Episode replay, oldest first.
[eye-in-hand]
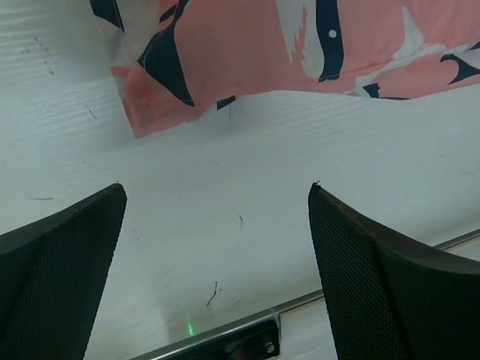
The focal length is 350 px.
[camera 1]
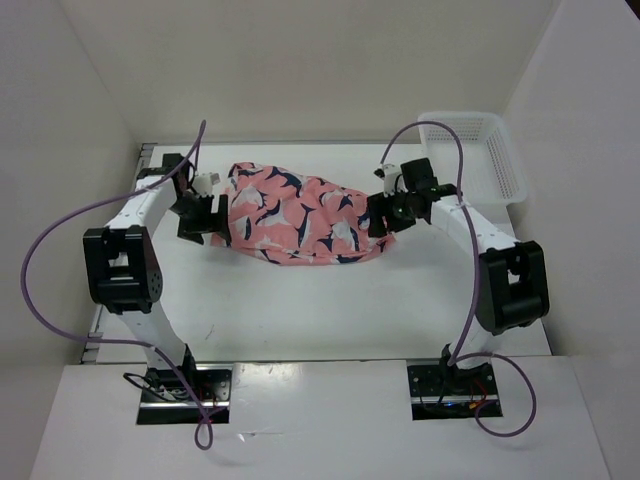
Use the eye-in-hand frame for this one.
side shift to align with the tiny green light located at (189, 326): left by 0.036 m
